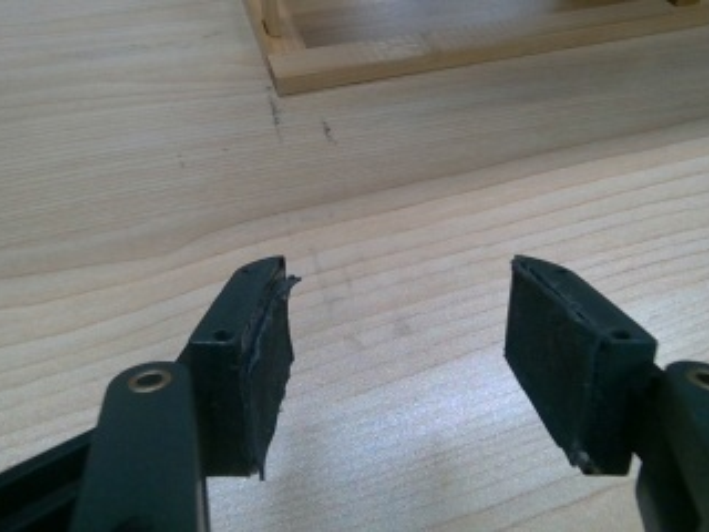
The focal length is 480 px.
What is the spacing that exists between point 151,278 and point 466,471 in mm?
119

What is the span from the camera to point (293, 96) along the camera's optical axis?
226mm

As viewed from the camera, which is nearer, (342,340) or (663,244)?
(342,340)

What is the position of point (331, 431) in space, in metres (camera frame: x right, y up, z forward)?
(-0.007, -0.047, 0.138)

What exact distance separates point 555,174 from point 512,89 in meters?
0.06

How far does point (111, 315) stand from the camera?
15.7cm

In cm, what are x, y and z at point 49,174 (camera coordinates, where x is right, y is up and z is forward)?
(-12.4, 3.7, 19.3)

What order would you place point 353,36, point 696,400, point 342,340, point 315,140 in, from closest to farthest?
point 696,400
point 342,340
point 315,140
point 353,36

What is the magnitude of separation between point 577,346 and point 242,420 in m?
0.05

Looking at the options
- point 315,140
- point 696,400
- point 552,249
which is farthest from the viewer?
point 315,140

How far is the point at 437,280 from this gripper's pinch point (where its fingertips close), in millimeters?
59

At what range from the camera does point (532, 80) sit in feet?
0.79

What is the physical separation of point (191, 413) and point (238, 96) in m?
0.20

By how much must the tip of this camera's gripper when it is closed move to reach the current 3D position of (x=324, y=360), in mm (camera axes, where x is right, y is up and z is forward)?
(-18, -22, 37)

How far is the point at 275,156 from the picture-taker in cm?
20.2

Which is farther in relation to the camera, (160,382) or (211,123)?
(211,123)

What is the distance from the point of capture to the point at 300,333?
0.15 meters

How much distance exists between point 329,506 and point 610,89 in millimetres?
229

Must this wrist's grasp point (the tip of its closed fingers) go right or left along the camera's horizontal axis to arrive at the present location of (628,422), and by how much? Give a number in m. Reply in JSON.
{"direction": "right", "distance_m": 0.034}

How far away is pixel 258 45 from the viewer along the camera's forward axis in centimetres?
25.0

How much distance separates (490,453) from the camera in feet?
0.44

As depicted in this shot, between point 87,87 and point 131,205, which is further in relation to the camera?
point 87,87

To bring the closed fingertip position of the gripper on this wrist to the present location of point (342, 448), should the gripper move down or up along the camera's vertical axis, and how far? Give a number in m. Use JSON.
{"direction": "down", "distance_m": 0.044}

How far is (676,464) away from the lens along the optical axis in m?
0.06

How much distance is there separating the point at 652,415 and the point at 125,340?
0.14 metres

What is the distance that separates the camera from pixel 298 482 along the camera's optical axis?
0.13 meters

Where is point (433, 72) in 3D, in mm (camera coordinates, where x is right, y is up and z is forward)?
(39, 97, 241)
